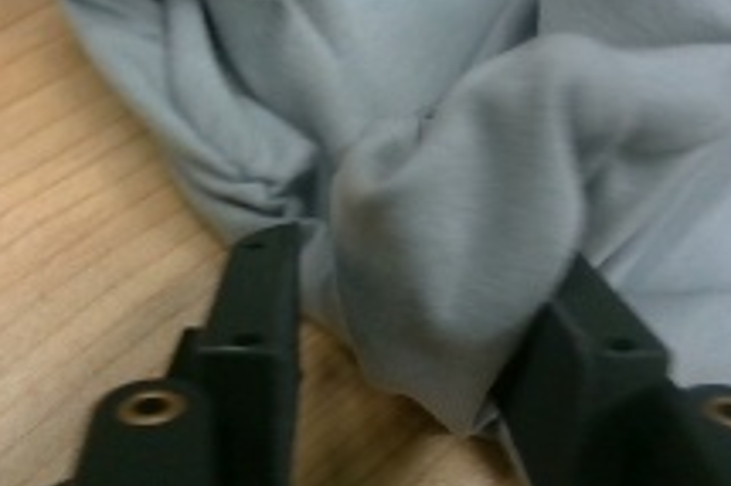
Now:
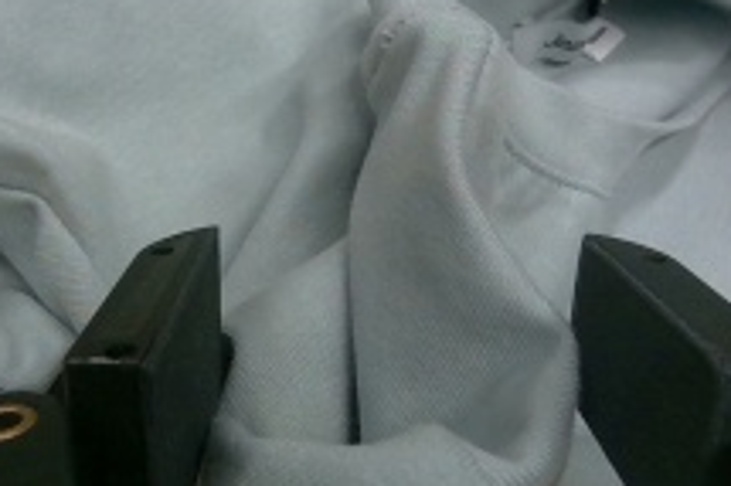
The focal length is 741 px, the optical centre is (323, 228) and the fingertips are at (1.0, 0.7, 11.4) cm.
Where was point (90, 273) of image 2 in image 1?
[338, 74]
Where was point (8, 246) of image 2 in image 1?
[239, 45]
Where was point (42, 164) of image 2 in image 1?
out of view
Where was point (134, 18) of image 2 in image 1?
out of view
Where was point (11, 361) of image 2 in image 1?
[255, 154]
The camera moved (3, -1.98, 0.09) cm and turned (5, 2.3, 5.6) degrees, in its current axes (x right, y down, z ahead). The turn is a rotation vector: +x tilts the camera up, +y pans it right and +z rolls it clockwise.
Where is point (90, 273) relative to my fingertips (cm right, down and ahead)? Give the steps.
Match in image 1: (338, 74)
Lens distortion: small
Without the rotation = (338, 74) rotated by (-5, -2.3, -5.6) degrees = (297, 141)
Disparity in x = 297 - 90 = 207 px
Pixels from centre = 297 - 323 = -26 px
Depth = (focal length * move right - pixels from centre * move ahead) / disparity = (741 * 3 - (-26) * 0.09) / 207 = (2223 - (-2.34)) / 207 = 2225.34 / 207 = 10.8 cm
Right of the camera = (x - centre x) * depth / focal length = (90 - 323) * 10.8 / 741 = -3.4 cm
Down from the camera = (y - centre y) * depth / focal length = (273 - 228) * 10.8 / 741 = 0.7 cm
Offset = (right, down, depth) - fingertips = (-3.4, 0.7, 10.8) - (1.0, 0.7, 11.4) = (-4.4, 0.0, -0.6) cm
Is that point where the fingertips would close? maybe
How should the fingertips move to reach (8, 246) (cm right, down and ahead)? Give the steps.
Match in image 1: (239, 45)
Lens distortion: small
Without the rotation = (239, 45) rotated by (-5, -2.3, -5.6) degrees = (196, 122)
Disparity in x = 196 - 8 = 188 px
Pixels from centre = 196 - 323 = -127 px
Depth = (focal length * move right - pixels from centre * move ahead) / disparity = (741 * 3 - (-127) * 0.09) / 188 = (2223 - (-11.43)) / 188 = 2234.43 / 188 = 11.9 cm
Right of the camera = (x - centre x) * depth / focal length = (8 - 323) * 11.9 / 741 = -5.1 cm
Down from the camera = (y - centre y) * depth / focal length = (246 - 228) * 11.9 / 741 = 0.3 cm
Offset = (right, down, depth) - fingertips = (-5.1, 0.3, 11.9) - (1.0, 0.7, 11.4) = (-6.1, -0.4, 0.5) cm
Is that point where the fingertips would close? no
